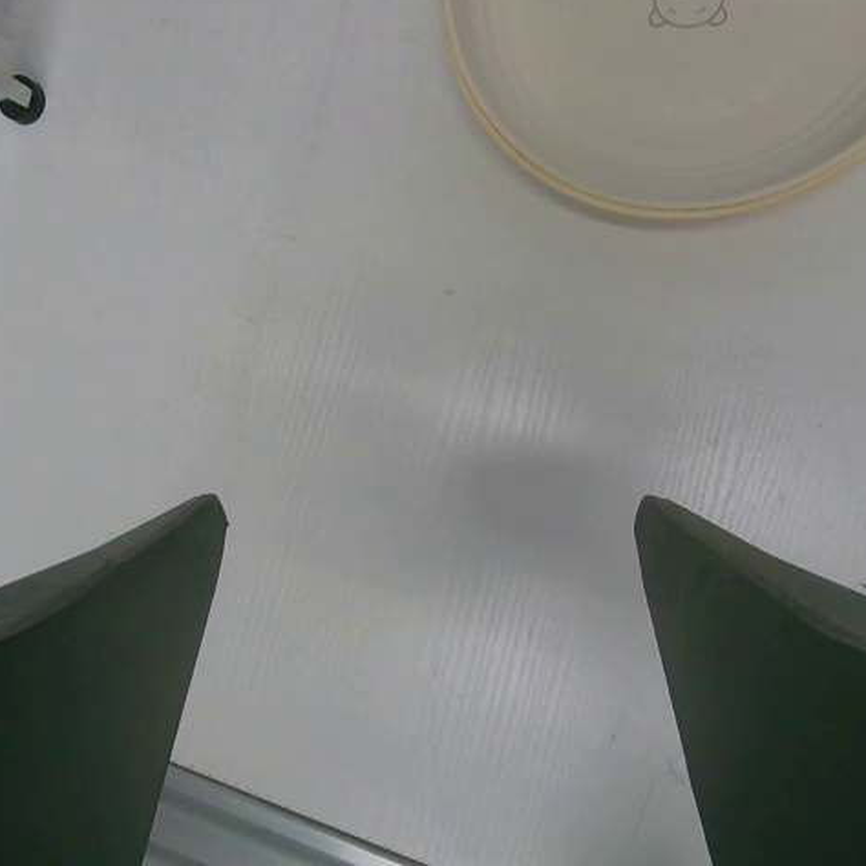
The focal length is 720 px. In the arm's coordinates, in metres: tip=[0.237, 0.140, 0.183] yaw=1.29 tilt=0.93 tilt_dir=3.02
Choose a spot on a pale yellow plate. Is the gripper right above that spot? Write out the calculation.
Pale yellow plate: at (653, 103)
Spot straight below the gripper: (509, 487)
Error right in the picture ~ 0.065 m
Error up in the picture ~ 0.162 m
Picture right, in the arm's axes = (cos(yaw), sin(yaw)) = (cos(1.29), sin(1.29)) = (0.277, 0.961)
Picture up, in the arm's axes = (-sin(yaw), cos(yaw)) = (-0.961, 0.277)
Move = error right * picture right + error up * picture up = 0.065 * (0.277, 0.961) + 0.162 * (-0.961, 0.277) = (-0.138, 0.107) m
Target = tip + move = (0.237, 0.140) + (-0.138, 0.107) = (0.099, 0.247) m
Distance to move = sqrt((-0.138)**2 + 0.107**2) = 0.175 m
Lined up (within 0.02 m)? 0.175 >= 0.02, so no
